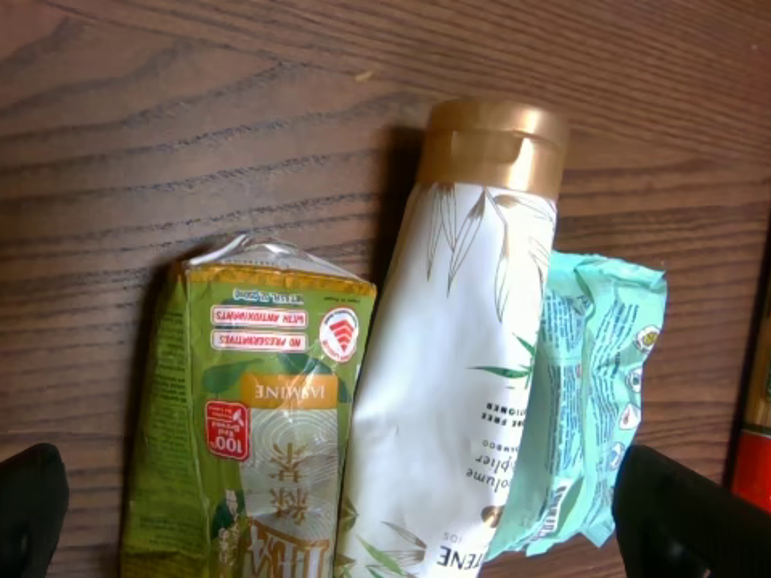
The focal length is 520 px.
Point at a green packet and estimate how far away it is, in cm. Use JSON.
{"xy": [606, 291], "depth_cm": 20.5}
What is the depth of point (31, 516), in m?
0.09
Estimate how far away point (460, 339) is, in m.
0.16
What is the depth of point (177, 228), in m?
0.17
